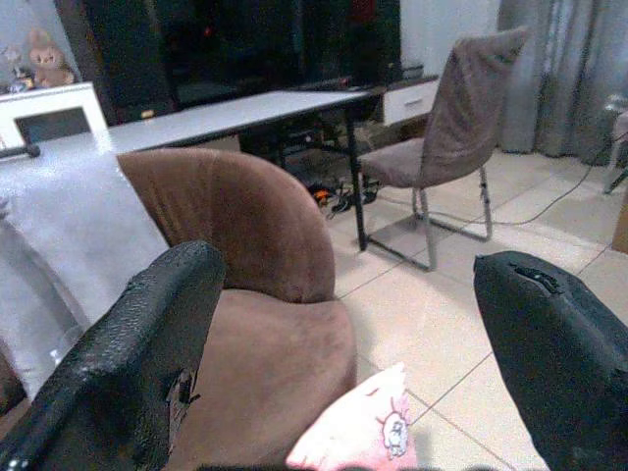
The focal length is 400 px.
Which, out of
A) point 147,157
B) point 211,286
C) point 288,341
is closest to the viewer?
point 211,286

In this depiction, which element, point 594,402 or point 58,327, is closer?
point 594,402

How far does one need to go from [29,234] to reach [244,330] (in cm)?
42.2

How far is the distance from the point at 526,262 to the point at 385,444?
0.680 m

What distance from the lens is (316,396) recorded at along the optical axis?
713 millimetres

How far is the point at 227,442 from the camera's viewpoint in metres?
0.636

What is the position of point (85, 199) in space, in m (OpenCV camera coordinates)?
(-0.409, -0.062, 0.715)

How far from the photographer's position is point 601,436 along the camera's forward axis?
63 mm

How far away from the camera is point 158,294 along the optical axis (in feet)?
0.230

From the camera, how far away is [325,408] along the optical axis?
0.714m

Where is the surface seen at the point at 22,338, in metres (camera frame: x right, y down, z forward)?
(-0.512, 0.181, 0.699)

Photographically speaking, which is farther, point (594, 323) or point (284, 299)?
point (284, 299)

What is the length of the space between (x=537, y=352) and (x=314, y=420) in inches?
26.99

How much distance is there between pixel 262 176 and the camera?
95.9 cm

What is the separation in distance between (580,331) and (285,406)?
68.8 cm

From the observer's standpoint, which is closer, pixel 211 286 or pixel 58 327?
pixel 211 286

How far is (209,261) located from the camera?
91 mm

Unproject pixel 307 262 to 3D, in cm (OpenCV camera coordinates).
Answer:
(-1.8, 6.3, 90.3)

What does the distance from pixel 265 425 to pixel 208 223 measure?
20.24 inches

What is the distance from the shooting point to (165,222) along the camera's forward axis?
98.8 centimetres

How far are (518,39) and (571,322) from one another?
1.522 meters

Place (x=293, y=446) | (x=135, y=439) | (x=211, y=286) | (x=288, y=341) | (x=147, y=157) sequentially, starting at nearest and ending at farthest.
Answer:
(x=135, y=439)
(x=211, y=286)
(x=293, y=446)
(x=288, y=341)
(x=147, y=157)

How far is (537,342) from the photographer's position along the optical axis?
7.5cm
